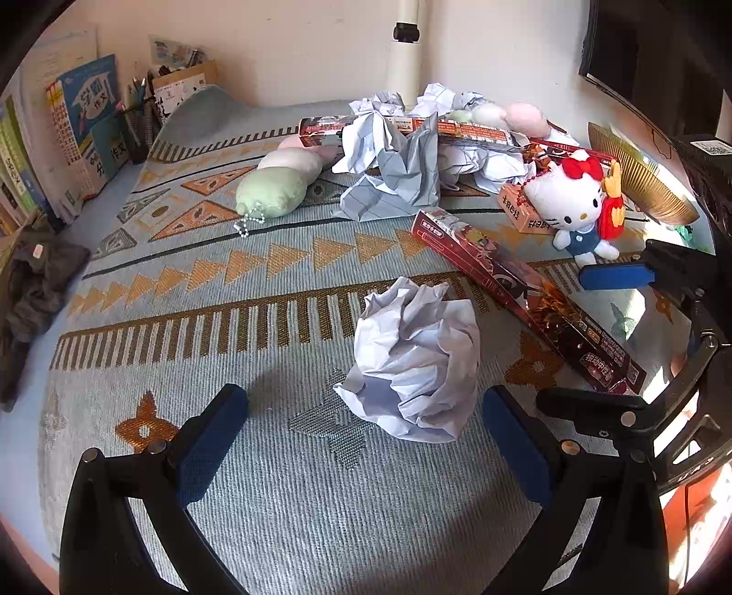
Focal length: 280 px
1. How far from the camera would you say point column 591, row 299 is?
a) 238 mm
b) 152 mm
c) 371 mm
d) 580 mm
b)
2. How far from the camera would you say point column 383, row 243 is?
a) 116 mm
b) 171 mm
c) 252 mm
b)
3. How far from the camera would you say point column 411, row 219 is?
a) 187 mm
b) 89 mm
a)
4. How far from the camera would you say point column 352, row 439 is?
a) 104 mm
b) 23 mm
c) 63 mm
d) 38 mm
a)
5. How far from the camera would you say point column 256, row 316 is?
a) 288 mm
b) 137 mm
b)
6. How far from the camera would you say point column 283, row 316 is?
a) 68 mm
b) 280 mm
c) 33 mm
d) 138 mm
d)
